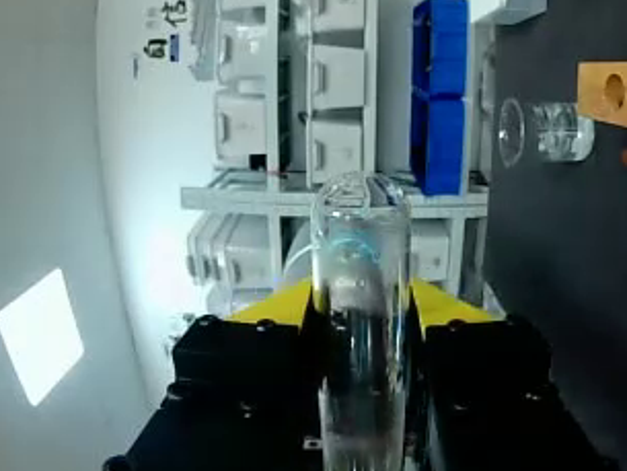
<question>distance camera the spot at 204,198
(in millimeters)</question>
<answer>1971 mm or so.</answer>
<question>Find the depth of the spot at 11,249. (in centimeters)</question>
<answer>183.1 cm from the camera.</answer>
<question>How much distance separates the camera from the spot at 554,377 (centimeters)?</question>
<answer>It's roughly 44.3 cm from the lens.</answer>
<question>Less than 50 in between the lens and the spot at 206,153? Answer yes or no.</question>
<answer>No.</answer>
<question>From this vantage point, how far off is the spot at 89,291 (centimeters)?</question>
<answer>Around 256.4 cm.</answer>
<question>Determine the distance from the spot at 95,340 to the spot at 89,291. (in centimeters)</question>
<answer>Around 34.9 cm, point to point.</answer>
